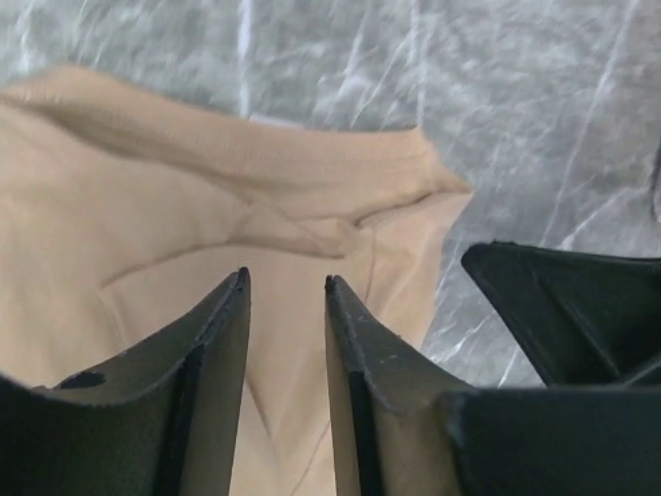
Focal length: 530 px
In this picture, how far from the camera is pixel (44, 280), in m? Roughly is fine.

0.22

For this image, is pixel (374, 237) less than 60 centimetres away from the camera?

yes

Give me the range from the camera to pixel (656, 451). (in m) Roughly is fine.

0.03

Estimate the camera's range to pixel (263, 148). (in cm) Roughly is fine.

25

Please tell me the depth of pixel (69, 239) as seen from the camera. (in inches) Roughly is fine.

9

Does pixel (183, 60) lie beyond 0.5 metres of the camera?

no

